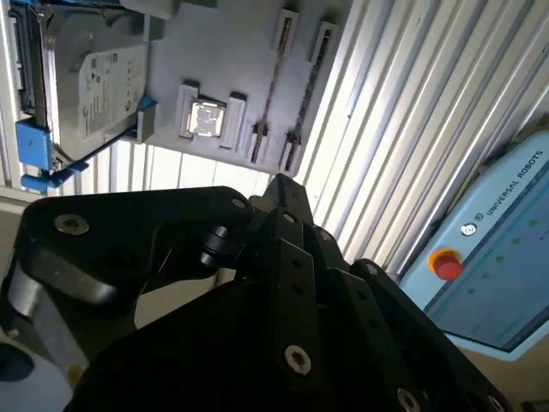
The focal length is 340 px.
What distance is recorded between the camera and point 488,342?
484 mm

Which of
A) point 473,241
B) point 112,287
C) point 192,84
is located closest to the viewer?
point 112,287

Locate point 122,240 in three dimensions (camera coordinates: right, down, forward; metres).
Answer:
(-0.034, 0.008, 0.076)

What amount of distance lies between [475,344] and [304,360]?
536 mm

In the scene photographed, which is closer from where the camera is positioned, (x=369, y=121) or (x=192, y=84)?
(x=192, y=84)

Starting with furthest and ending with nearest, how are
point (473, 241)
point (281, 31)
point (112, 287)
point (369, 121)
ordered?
point (473, 241) > point (369, 121) > point (281, 31) > point (112, 287)

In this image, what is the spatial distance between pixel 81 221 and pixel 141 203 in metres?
0.018

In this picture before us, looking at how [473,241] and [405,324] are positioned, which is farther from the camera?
[473,241]

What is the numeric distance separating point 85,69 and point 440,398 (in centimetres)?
25.6

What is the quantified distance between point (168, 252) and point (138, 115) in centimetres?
27.1

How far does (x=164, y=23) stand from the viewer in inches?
11.99

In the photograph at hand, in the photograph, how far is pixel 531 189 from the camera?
0.357 m

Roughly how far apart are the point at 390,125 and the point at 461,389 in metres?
0.319

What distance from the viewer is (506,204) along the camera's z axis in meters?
0.366

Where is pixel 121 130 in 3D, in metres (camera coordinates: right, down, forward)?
(-0.136, -0.067, 0.300)

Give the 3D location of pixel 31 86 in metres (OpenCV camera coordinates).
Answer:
(-0.140, -0.069, 0.194)

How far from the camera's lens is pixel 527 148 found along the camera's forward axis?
33.5 centimetres

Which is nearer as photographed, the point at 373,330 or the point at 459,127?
the point at 373,330

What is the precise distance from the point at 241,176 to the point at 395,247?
21.8 cm

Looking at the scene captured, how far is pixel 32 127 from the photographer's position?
20.1 cm

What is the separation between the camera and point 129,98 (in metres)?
0.300

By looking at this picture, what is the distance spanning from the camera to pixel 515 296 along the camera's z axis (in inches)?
17.14

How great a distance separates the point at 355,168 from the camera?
383 mm
